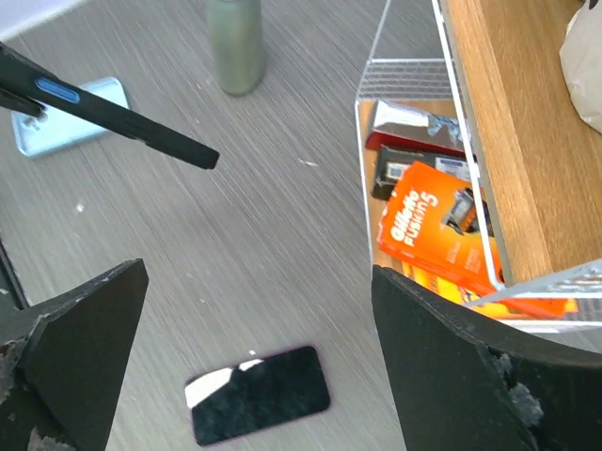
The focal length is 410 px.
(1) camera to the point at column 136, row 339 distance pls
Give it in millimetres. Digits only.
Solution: 438
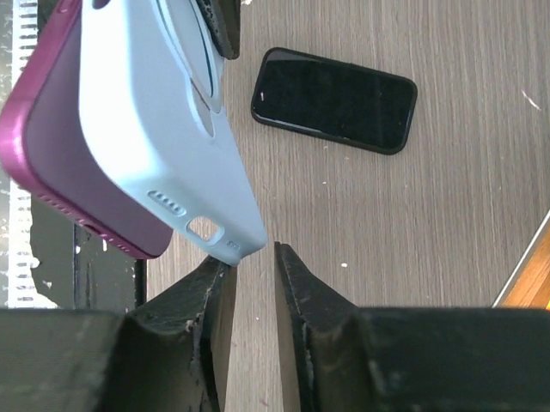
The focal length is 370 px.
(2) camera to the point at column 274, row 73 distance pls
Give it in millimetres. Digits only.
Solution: 357
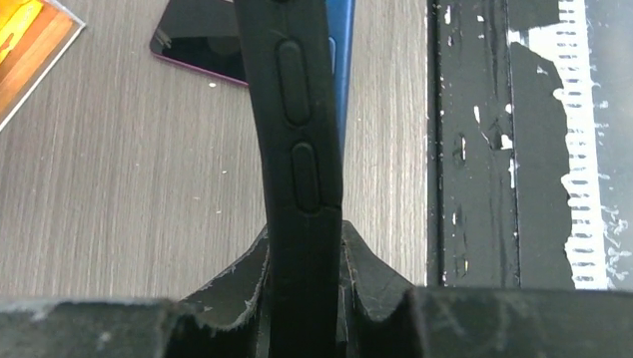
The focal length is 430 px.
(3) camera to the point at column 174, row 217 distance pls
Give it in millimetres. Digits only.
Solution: 370
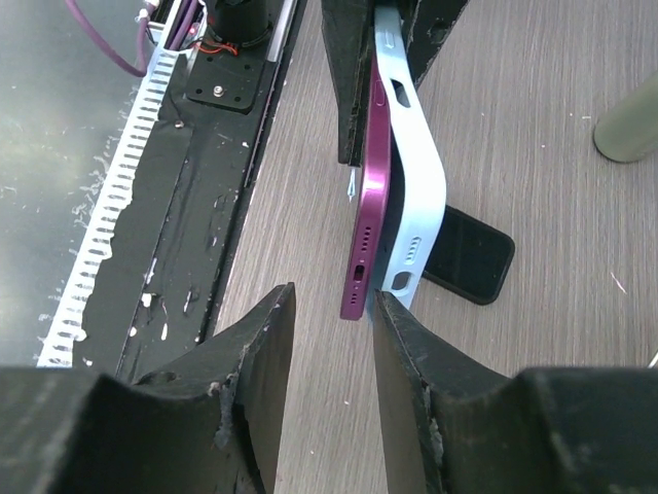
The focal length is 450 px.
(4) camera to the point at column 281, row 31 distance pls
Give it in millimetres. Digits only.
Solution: 494
